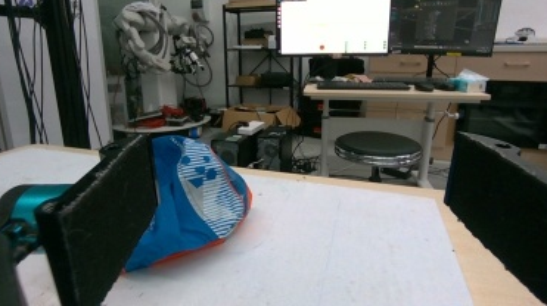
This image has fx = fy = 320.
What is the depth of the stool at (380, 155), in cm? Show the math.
Physical size ≈ 28.3 cm
Endpoints: (339, 155), (420, 155)
Size in the image = 420 - 339 = 81 px
Distance from the camera = focal length * physical size / size in the image = 320 * 28.3 / 81 = 111.8 cm
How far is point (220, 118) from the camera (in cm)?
351.8
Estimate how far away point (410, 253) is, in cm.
33.3
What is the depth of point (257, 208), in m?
0.427
